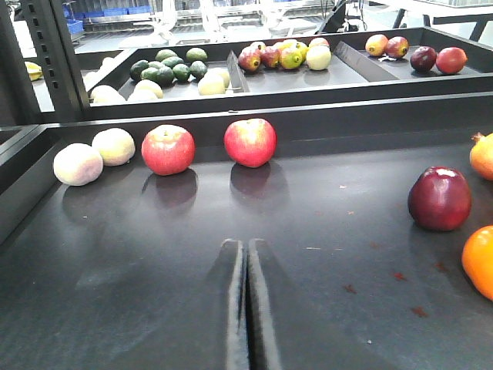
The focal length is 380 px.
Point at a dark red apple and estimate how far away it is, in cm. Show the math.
Pixel: (439, 197)
Opposite edges: (439, 166), (439, 230)
Apparent size = 230 − 166 = 64 px
True size ≈ 8.5 cm
Distance = focal length × true size / apparent size = 380 × 8.5 / 64 = 50.5 cm
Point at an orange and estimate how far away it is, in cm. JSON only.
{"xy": [481, 263], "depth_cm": 40.9}
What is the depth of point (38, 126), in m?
0.835
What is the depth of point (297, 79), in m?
1.259
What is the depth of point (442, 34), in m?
1.383
